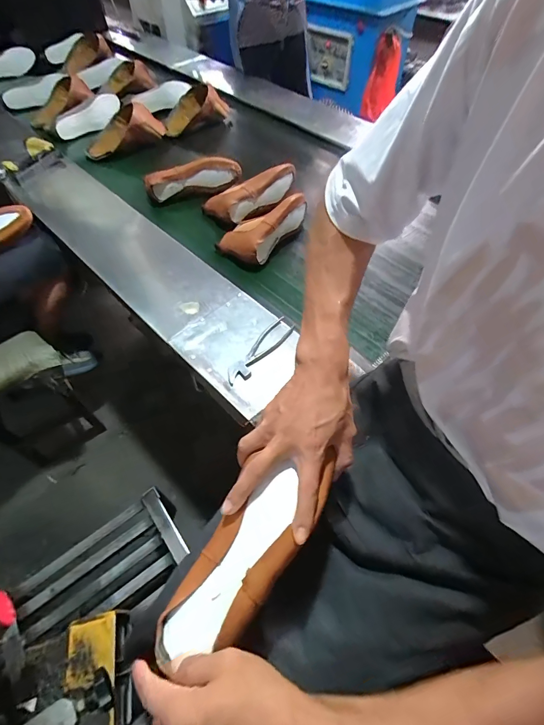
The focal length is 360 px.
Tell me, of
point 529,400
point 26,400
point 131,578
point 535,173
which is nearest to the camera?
point 535,173

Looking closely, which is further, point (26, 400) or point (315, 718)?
point (26, 400)

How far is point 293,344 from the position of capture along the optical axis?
78.2cm

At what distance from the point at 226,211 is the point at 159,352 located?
2.928 ft

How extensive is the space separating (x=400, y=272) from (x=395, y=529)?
70.0cm

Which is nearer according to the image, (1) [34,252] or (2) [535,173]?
(2) [535,173]

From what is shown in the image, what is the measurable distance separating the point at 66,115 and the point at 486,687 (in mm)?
1762

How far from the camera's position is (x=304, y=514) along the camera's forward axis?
35.5cm

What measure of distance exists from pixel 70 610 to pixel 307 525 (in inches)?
34.82

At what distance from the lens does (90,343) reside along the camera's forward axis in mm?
1508

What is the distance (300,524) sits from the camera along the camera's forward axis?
1.156 feet

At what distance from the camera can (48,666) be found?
0.723 m

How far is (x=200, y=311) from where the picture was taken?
83.9 cm

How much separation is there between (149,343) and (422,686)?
5.189 feet

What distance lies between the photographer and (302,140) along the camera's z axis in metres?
1.520

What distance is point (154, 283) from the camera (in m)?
0.894

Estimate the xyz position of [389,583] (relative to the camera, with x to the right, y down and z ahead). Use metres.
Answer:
(0.135, 0.254, 0.410)

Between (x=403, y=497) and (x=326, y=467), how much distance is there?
0.117 meters

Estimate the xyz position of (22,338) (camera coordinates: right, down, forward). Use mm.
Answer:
(-734, -72, 1048)

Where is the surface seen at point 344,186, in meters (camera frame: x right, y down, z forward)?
(0.080, -0.194, 0.394)

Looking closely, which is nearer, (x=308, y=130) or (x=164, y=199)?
(x=164, y=199)

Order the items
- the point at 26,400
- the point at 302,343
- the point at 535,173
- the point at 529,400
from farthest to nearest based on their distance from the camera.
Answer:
the point at 26,400 → the point at 302,343 → the point at 529,400 → the point at 535,173

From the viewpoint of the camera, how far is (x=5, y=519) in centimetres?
122.8
